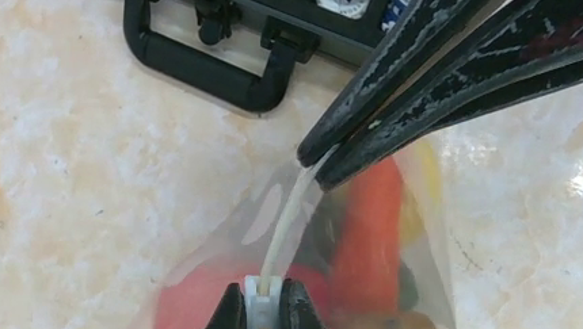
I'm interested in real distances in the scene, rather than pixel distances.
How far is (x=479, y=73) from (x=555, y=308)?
32.0 cm

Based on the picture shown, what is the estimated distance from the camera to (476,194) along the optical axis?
1.323 ft

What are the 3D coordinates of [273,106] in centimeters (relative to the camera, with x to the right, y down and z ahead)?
(-1.4, -4.1, 42.4)

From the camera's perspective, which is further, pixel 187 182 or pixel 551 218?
pixel 187 182

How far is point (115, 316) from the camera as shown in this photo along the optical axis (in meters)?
0.42

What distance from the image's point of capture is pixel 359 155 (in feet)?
0.42

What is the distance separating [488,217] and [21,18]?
40.2cm

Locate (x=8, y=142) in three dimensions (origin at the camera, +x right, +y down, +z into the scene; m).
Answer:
(-0.228, -0.017, 0.464)

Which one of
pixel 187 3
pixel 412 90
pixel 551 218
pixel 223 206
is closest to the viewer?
pixel 412 90

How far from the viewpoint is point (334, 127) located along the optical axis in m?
0.13

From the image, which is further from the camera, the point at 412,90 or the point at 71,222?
the point at 71,222

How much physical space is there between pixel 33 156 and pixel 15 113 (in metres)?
0.04

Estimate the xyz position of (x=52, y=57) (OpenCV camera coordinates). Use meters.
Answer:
(-0.195, -0.086, 0.476)

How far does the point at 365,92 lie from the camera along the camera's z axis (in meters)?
0.12

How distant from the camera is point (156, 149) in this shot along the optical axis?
0.44m

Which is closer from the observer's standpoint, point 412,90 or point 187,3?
point 412,90

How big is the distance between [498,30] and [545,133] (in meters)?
0.33

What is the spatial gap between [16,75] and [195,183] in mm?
182

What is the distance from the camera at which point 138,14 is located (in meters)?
0.43

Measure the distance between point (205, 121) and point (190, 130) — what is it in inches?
0.53

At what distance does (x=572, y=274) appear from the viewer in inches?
15.06

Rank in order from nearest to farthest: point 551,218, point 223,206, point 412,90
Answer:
1. point 412,90
2. point 551,218
3. point 223,206

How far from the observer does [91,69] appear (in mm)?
468
